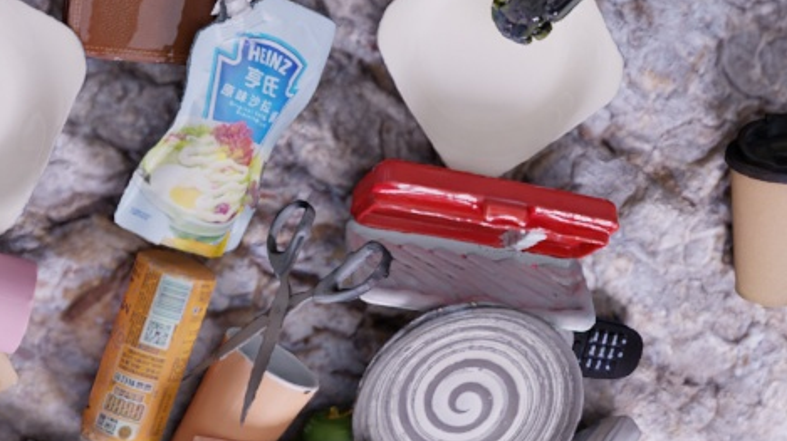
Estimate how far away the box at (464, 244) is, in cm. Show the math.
Endpoints: (350, 201), (610, 240)
Real size: about 19.6 cm
Size in the image = sqrt((610 - 350)^2 + (240 - 201)^2) = 263 px
Focal length: about 1540 px
Depth = focal length * real size / size in the image = 1540 * 19.6 / 263 = 114.8 cm
